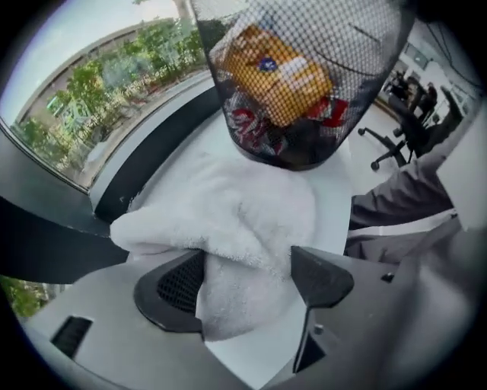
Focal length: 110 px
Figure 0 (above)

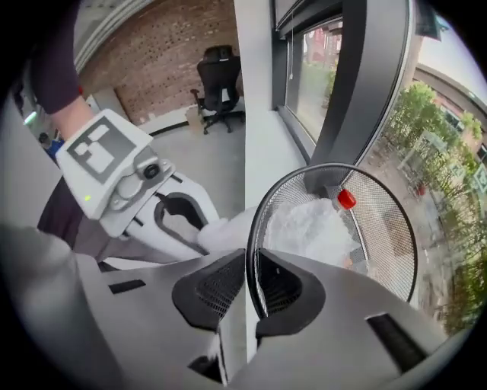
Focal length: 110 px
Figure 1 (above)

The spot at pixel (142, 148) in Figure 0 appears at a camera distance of 13.7 centimeters.
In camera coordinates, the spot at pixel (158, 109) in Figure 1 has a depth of 145.4 centimeters.
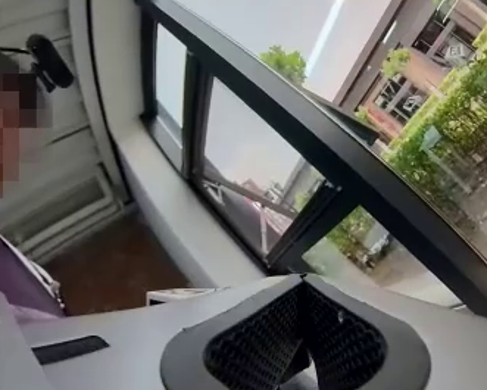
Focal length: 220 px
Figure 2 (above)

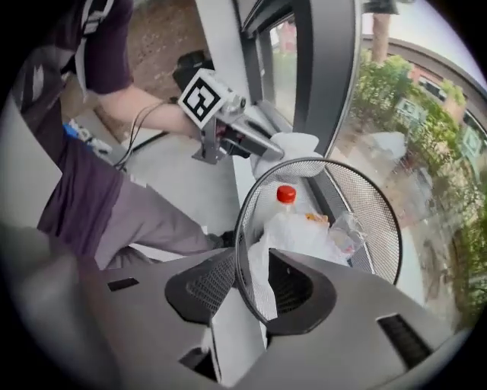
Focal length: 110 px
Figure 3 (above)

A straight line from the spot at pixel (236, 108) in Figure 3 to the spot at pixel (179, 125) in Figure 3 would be 12.4 centimeters long.
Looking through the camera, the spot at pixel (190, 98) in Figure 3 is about 13.5 centimeters away.
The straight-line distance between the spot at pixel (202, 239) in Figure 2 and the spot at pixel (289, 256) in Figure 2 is 48.4 centimeters.
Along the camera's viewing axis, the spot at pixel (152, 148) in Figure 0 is 15.2 centimeters out.
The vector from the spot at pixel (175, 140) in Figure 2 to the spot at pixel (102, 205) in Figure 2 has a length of 95.7 centimeters.
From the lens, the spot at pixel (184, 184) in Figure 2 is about 138.7 centimeters away.
